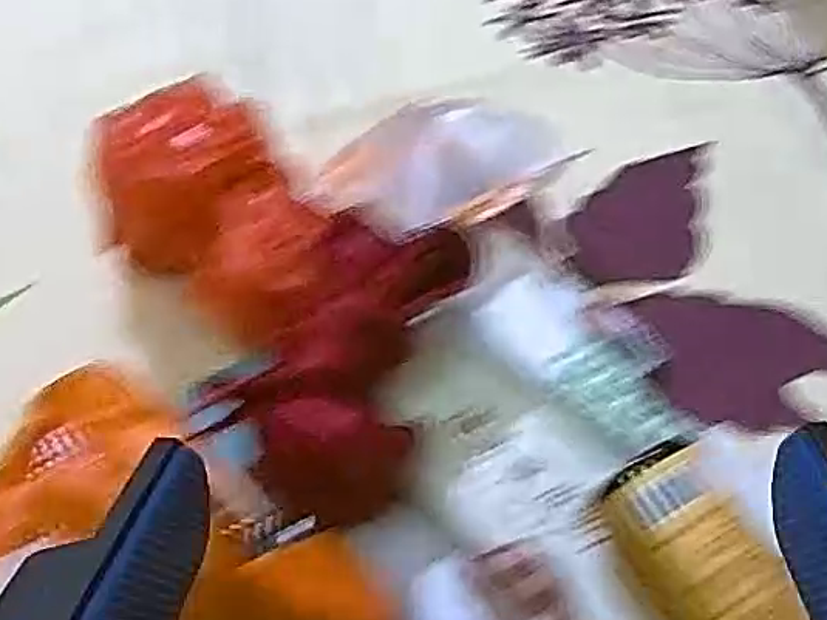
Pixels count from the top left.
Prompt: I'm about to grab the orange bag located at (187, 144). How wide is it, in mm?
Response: about 40 millimetres

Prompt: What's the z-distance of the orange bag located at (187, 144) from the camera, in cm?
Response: about 20.2 centimetres

